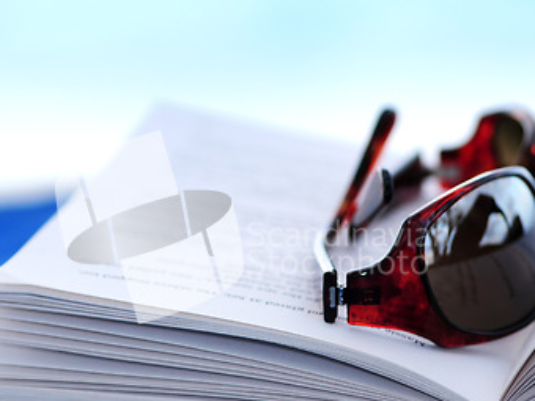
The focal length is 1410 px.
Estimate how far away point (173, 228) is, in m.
0.416
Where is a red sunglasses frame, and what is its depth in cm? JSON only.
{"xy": [414, 286], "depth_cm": 38.6}
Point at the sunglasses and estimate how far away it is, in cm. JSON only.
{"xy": [453, 239], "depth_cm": 39.3}
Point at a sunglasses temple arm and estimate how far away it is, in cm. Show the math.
Location: (364, 167)
Endpoints: (335, 228), (391, 110)
Span in the image = √((391 - 335)² + (228 - 110)²) = 131 px
True span ≈ 4.1 cm
Distance = focal length · true span / span in the image = 1410 · 4.1 / 131 = 44.1 cm
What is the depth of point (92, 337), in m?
0.365
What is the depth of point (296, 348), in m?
0.363
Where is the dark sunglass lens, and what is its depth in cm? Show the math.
Location: (488, 258)
Endpoints: (474, 332), (505, 176)
Span in the image = √((505 - 474)² + (332 - 176)²) = 159 px
True span ≈ 4.5 cm
Distance = focal length · true span / span in the image = 1410 · 4.5 / 159 = 39.9 cm
